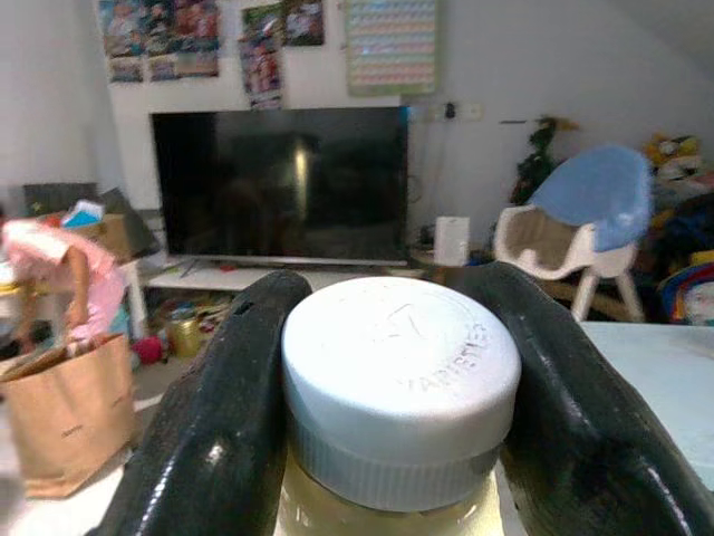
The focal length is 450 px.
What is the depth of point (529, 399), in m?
0.06
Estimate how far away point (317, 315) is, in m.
0.07
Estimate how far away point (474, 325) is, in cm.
7.2
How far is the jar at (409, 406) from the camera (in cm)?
6.2
